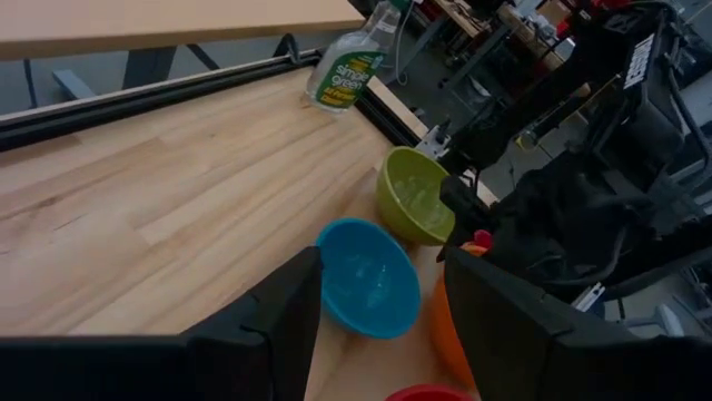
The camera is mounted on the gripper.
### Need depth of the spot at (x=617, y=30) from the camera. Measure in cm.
46.2 cm

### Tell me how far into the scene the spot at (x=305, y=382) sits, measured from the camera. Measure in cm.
8.6 cm

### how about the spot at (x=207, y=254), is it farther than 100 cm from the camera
no

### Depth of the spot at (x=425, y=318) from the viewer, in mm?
540 mm

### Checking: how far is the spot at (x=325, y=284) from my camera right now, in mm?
452 mm

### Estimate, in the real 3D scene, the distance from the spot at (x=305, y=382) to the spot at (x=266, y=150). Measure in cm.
49.5 cm

